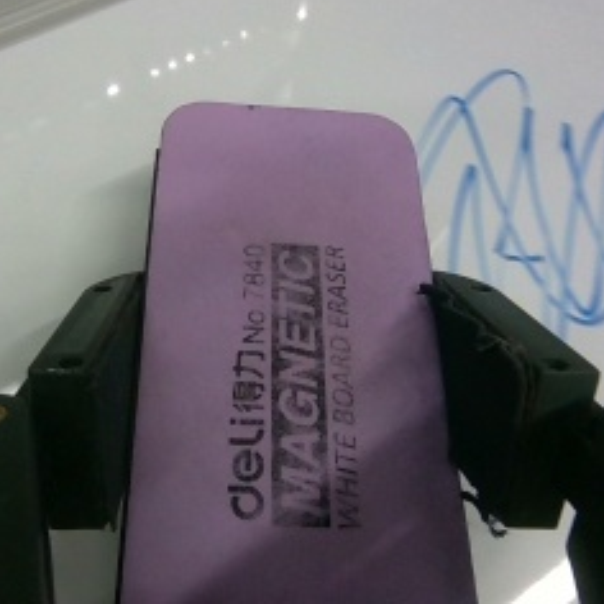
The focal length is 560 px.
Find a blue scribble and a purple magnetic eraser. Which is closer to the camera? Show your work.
Blue scribble: at (592, 298), depth ≈ 13.1 cm
Purple magnetic eraser: at (295, 508), depth ≈ 7.6 cm
Comparison: 7.6 < 13.1
Closer to the camera: purple magnetic eraser
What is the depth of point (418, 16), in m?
0.166
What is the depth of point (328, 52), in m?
0.158
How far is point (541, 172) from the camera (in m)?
0.145
